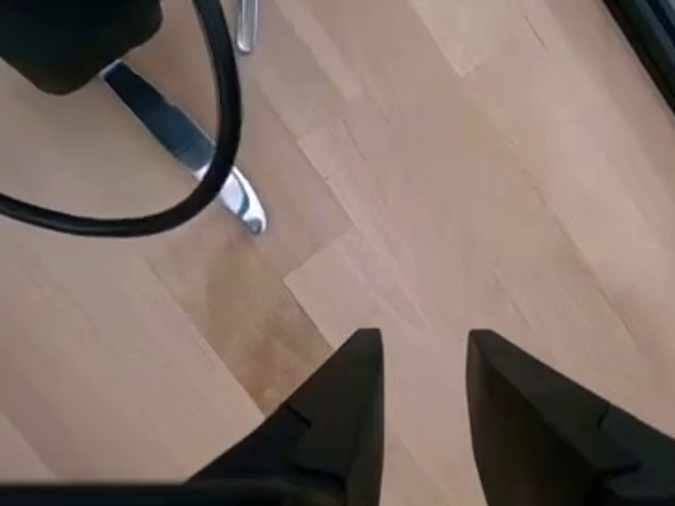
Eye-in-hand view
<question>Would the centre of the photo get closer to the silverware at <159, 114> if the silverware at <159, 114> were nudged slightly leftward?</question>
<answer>no</answer>
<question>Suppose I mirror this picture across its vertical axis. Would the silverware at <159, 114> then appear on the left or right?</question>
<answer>right</answer>
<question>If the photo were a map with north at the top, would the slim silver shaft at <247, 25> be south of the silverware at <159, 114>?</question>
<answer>no</answer>
